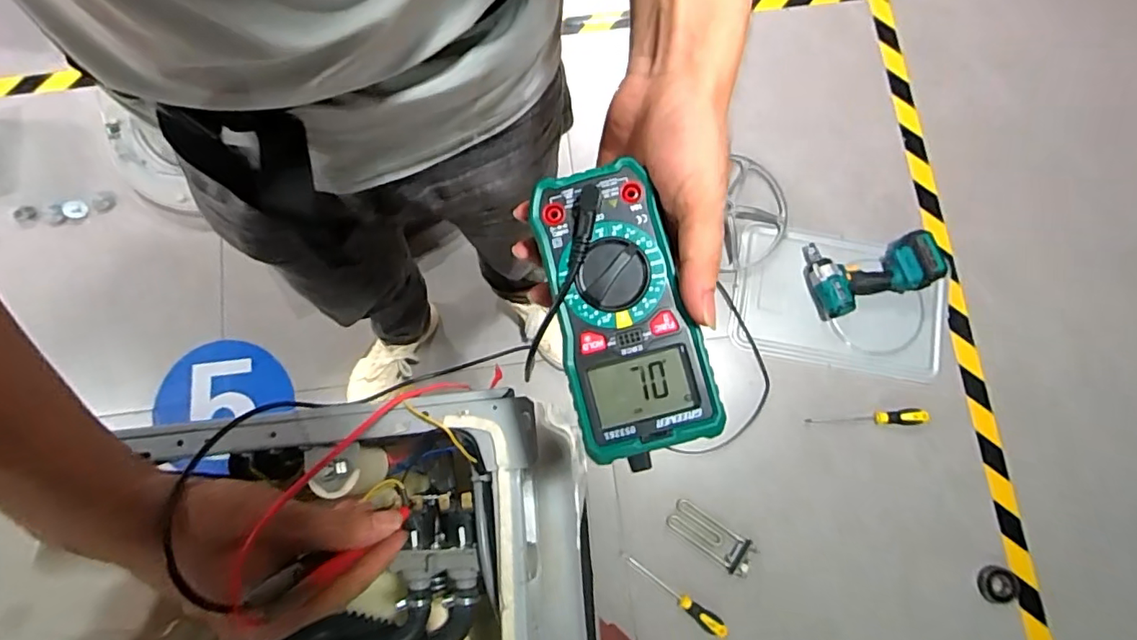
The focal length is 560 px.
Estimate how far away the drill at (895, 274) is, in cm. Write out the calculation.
Edges: (806, 287), (937, 243)
True span ≈ 29.0 cm
Span in pixels = √((937 − 806)² + (287 − 243)²) = 138 px
Distance = focal length × true span / span in pixels = 560 × 29.0 / 138 = 117.7 cm
